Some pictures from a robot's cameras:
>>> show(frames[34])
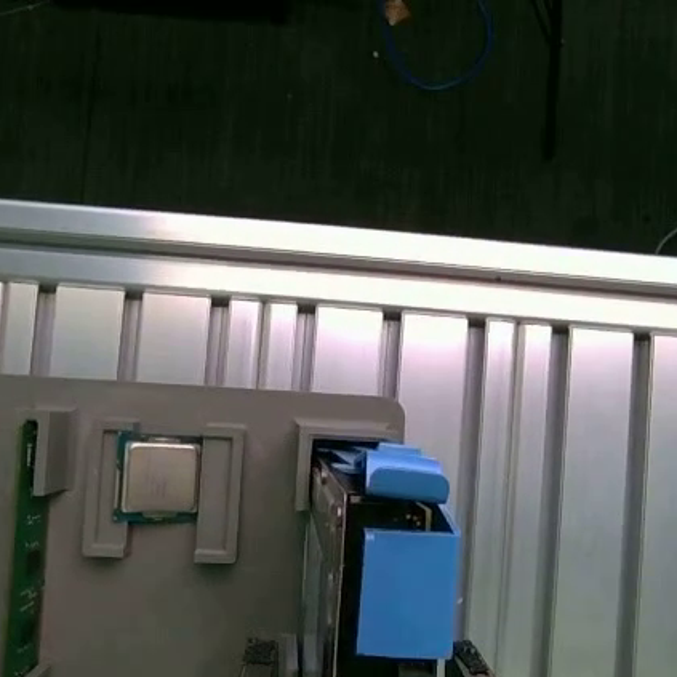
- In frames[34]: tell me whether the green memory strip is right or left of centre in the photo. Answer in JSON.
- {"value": "left"}
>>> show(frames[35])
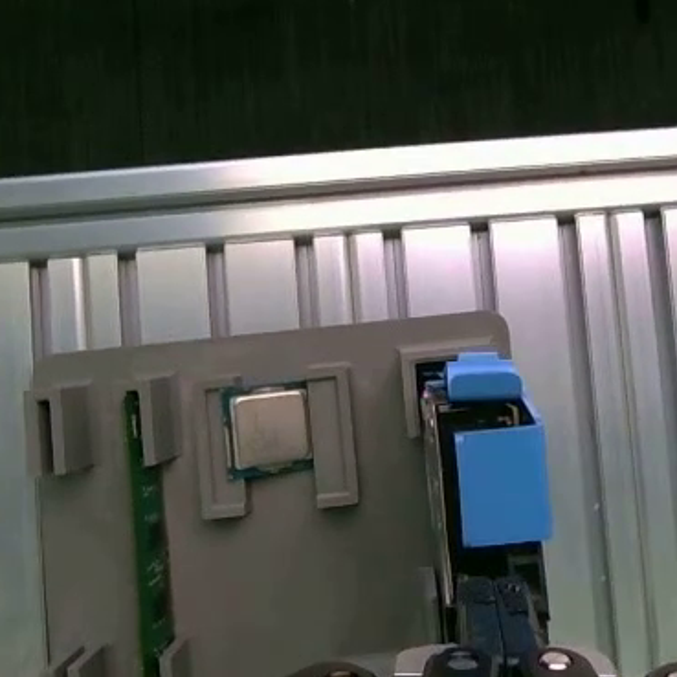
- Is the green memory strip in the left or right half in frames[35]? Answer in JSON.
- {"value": "left"}
